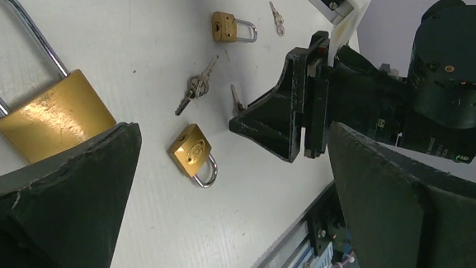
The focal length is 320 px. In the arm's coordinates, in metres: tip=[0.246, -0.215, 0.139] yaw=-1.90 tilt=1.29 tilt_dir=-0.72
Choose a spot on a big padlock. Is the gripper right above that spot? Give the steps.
Big padlock: pixel (68, 115)
Spot straight below the gripper: (91, 137)
Offset right in the image ~ -0.026 m
Offset up in the image ~ 0.012 m
Image right, in the arm's axes = (cos(yaw), sin(yaw)) = (cos(-1.90), sin(-1.90)) = (-0.323, -0.946)
Image up, in the arm's axes = (-sin(yaw), cos(yaw)) = (0.946, -0.323)
Move = offset right * image right + offset up * image up = -0.026 * (-0.323, -0.946) + 0.012 * (0.946, -0.323) = (0.020, 0.021) m
Goal = tip + move = (0.246, -0.215) + (0.020, 0.021) = (0.266, -0.194) m
Length of the move = sqrt(0.020**2 + 0.021**2) = 0.029 m
Lined up (within 0.02 m)? 0.029 >= 0.02, so no
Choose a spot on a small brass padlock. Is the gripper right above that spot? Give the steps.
Small brass padlock: pixel (190, 149)
Spot straight below the gripper: (91, 137)
Offset right in the image ~ 0.085 m
Offset up in the image ~ -0.005 m
Image right, in the arm's axes = (cos(yaw), sin(yaw)) = (cos(-1.90), sin(-1.90)) = (-0.323, -0.946)
Image up, in the arm's axes = (-sin(yaw), cos(yaw)) = (0.946, -0.323)
Move = offset right * image right + offset up * image up = 0.085 * (-0.323, -0.946) + (-0.005) * (0.946, -0.323) = (-0.032, -0.079) m
Goal = tip + move = (0.246, -0.215) + (-0.032, -0.079) = (0.214, -0.294) m
Length of the move = sqrt((-0.032)**2 + (-0.079)**2) = 0.085 m
Lined up (within 0.02 m)? 0.085 >= 0.02, so no
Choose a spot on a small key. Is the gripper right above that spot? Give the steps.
Small key: pixel (197, 83)
Spot straight below the gripper: (91, 137)
Offset right in the image ~ 0.097 m
Offset up in the image ~ 0.057 m
Image right, in the arm's axes = (cos(yaw), sin(yaw)) = (cos(-1.90), sin(-1.90)) = (-0.323, -0.946)
Image up, in the arm's axes = (-sin(yaw), cos(yaw)) = (0.946, -0.323)
Move = offset right * image right + offset up * image up = 0.097 * (-0.323, -0.946) + 0.057 * (0.946, -0.323) = (0.023, -0.110) m
Goal = tip + move = (0.246, -0.215) + (0.023, -0.110) = (0.269, -0.325) m
Length of the move = sqrt(0.023**2 + (-0.110)**2) = 0.112 m
Lined up (within 0.02 m)? 0.112 >= 0.02, so no
